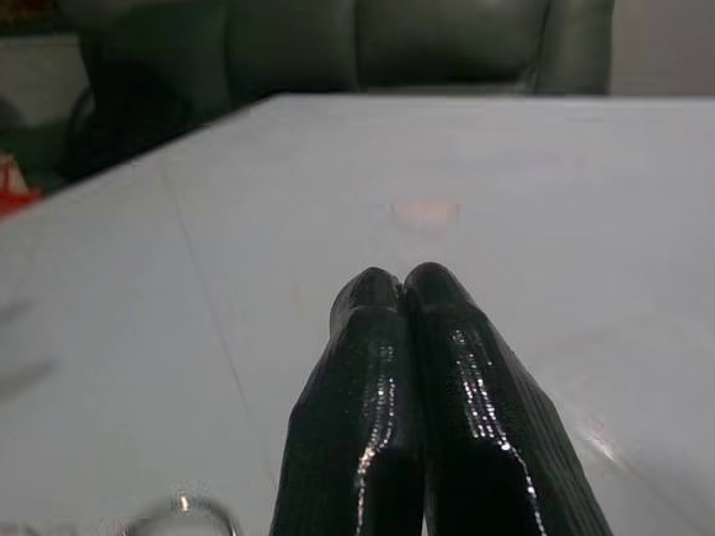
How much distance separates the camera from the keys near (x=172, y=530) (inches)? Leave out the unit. 6.5
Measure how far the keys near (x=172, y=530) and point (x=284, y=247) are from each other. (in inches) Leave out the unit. 7.8
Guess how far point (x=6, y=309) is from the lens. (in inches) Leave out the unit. 11.9
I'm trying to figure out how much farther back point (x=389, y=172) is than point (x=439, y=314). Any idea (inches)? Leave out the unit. 14.7
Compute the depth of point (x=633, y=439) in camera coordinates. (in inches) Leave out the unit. 7.0
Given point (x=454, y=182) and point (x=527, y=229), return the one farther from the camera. point (x=454, y=182)
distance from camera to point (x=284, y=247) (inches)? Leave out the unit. 13.2
